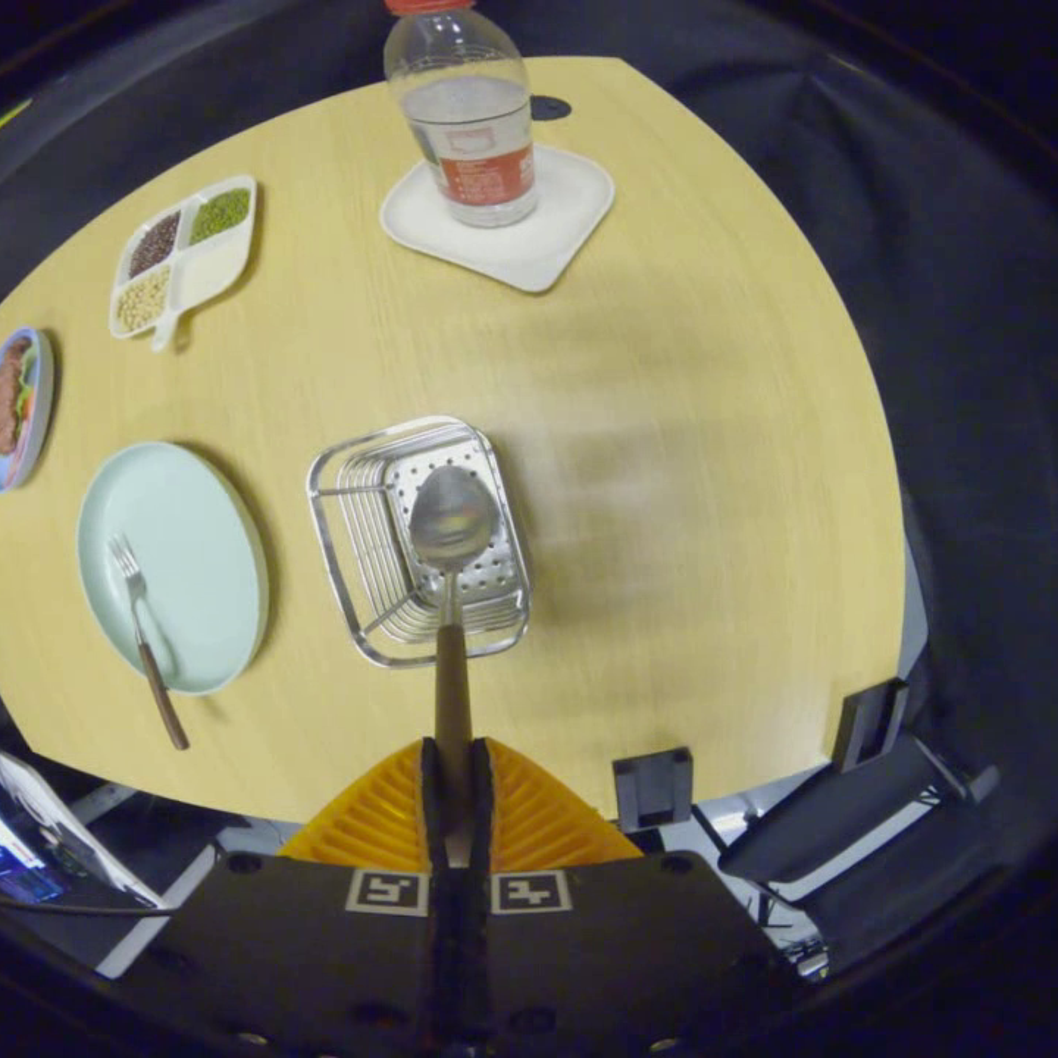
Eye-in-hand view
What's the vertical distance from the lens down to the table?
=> 0.251 metres
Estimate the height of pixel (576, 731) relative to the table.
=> 0.000 metres
